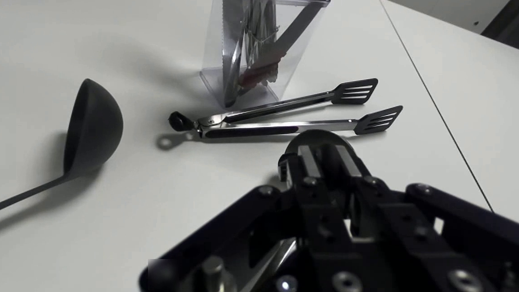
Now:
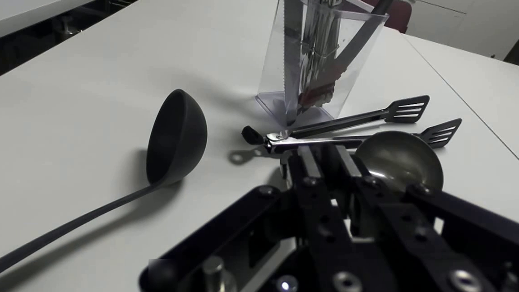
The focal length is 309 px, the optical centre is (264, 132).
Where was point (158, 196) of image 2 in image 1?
[73, 184]
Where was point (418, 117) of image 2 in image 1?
[366, 98]
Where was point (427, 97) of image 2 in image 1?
[375, 80]
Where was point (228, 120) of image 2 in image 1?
[164, 100]
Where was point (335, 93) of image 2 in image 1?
[280, 73]
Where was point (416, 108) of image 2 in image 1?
[364, 90]
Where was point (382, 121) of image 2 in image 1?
[329, 102]
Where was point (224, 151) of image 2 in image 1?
[152, 135]
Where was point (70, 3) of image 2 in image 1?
out of view
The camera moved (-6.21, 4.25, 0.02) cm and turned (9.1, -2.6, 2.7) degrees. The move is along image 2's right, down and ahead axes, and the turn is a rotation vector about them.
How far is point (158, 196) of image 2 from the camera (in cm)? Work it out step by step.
Match in image 1: (73, 184)
Lens distortion: small
With the camera's turn undone = (73, 184) rotated by (-9.1, 2.6, -2.7) degrees = (88, 243)
Parallax in x = 88 − 158 = -70 px
Pixels from centre = 88 − 264 = -176 px
Depth = (focal length × move right − pixels from centre × move ahead) / parallax = (309 × (-6.21) − (-176) × 0.02) / (-70) = (-1918.89 − (-3.52)) / (-70) = -1915.37 / (-70) = 27.4 cm
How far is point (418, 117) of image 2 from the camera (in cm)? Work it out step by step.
Match in image 1: (366, 98)
Lens distortion: small
With the camera's turn undone = (366, 98) rotated by (-9.1, 2.6, -2.7) degrees = (381, 142)
Parallax in x = 381 − 418 = -37 px
Pixels from centre = 381 − 264 = 117 px
Depth = (focal length × move right − pixels from centre × move ahead) / parallax = (309 × (-6.21) − 117 × 0.02) / (-37) = (-1918.89 − 2.34) / (-37) = -1921.23 / (-37) = 51.9 cm
